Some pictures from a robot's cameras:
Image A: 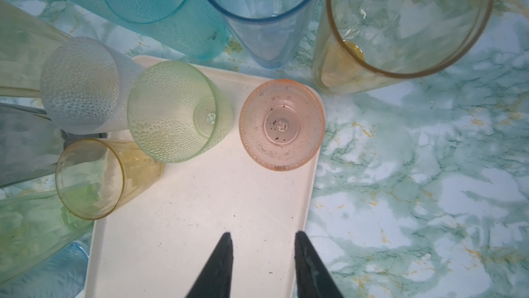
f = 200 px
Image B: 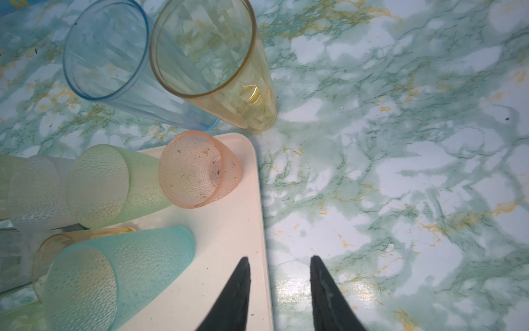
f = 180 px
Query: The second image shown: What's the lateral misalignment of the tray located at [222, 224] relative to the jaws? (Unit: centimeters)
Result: left 7.5 cm
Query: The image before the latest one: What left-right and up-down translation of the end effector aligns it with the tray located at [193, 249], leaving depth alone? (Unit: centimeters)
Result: left 8.9 cm / down 16.2 cm
